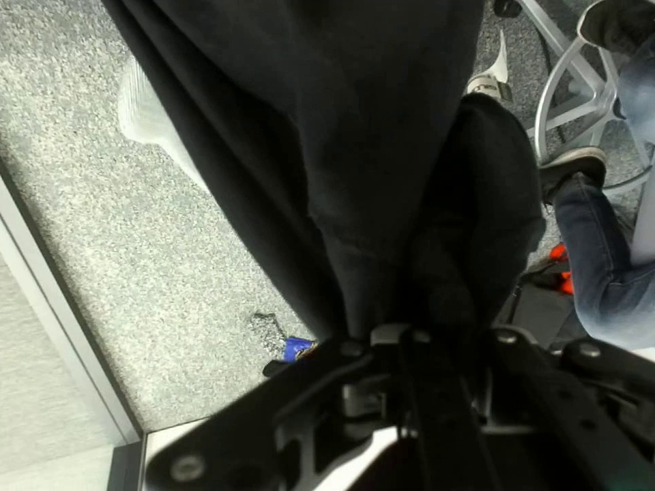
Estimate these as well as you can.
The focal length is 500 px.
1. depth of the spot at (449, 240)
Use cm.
The camera is 15.1 cm from the spot at (449, 240).
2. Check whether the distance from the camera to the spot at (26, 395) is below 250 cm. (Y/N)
Y
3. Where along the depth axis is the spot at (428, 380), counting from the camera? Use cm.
I'd say 10.1 cm.
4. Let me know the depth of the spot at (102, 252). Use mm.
Around 1449 mm.
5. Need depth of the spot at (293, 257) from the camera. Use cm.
16.0 cm, roughly.
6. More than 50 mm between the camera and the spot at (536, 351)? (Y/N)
Y
